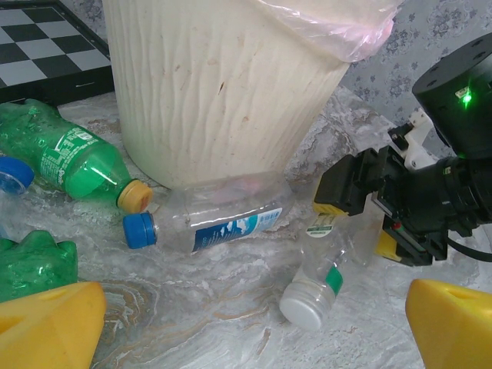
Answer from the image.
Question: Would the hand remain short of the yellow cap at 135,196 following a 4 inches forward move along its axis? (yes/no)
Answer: Yes

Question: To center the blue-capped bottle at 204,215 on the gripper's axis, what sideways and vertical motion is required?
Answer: 1.7 inches to the left and 2.6 inches down

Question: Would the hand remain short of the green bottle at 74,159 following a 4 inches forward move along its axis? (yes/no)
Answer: Yes

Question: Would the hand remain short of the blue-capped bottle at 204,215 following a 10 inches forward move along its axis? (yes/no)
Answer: No

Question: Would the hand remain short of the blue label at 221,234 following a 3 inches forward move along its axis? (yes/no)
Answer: Yes

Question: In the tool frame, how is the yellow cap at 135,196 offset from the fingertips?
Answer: 4.2 inches to the left, 2.2 inches down and 6.8 inches forward

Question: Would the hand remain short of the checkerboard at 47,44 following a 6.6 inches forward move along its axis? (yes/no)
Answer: Yes

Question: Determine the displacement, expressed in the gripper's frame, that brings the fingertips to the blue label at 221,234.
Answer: 1.2 inches to the left, 3.4 inches down and 6.3 inches forward

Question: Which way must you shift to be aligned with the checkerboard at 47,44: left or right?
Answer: left

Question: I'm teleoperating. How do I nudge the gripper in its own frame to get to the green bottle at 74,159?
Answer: 6.2 inches to the left, 0.8 inches down and 6.9 inches forward

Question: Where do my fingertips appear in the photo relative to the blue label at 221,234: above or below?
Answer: Below

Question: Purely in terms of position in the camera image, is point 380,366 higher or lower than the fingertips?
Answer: Lower

